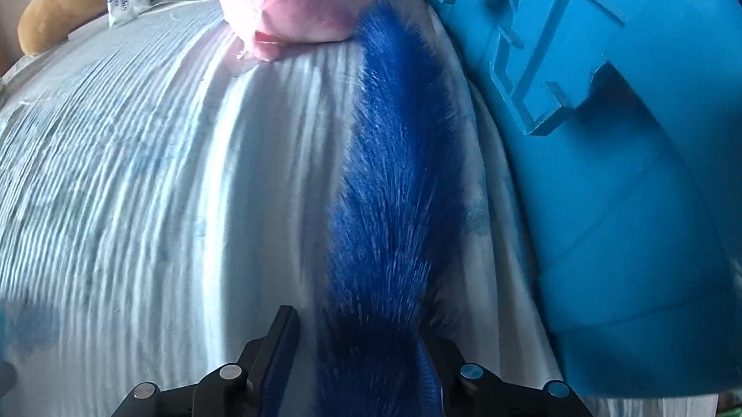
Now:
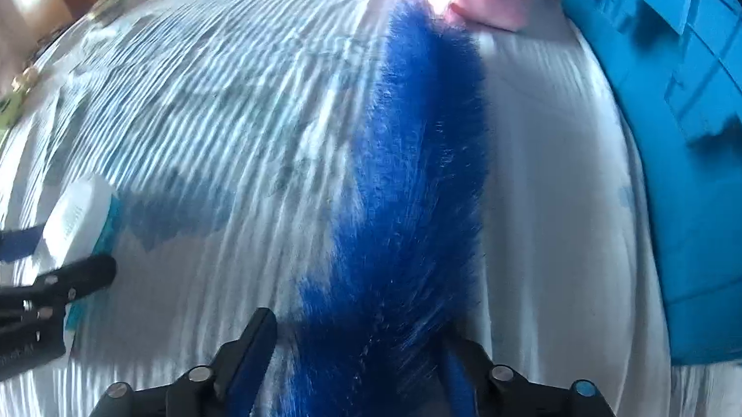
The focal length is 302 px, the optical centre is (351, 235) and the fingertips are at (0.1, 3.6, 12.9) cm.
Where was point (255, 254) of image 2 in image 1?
[78, 368]
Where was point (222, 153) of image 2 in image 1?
[51, 270]
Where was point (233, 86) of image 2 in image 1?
[59, 195]
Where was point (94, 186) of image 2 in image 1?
out of view
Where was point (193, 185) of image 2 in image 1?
[38, 304]
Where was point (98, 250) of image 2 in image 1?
out of view
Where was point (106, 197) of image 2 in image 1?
out of view
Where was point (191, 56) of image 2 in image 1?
[38, 160]
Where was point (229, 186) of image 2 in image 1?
[57, 304]
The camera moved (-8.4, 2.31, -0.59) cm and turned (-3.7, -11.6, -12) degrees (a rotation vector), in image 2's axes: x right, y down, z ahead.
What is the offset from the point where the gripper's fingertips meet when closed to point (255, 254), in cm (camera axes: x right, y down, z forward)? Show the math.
In image 1: (78, 368)
Lens distortion: too large to triangulate
Depth ~ 13.0 cm
Right of the camera ~ -4.3 cm
Down from the camera ~ 0.9 cm
From the fingertips = (right, down, depth) - fingertips = (-4.3, 0.9, 13.0) - (0.1, 3.6, 12.9) = (-4.4, -2.7, 0.1) cm
Is that point where the fingertips would close? no
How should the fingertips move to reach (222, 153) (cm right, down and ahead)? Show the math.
In image 1: (51, 270)
Lens distortion: too large to triangulate
Depth ~ 15.3 cm
Right of the camera ~ -7.2 cm
Down from the camera ~ -4.6 cm
From the fingertips = (right, down, depth) - fingertips = (-7.2, -4.6, 15.3) - (0.1, 3.6, 12.9) = (-7.3, -8.2, 2.4) cm
Is that point where the fingertips would close? no
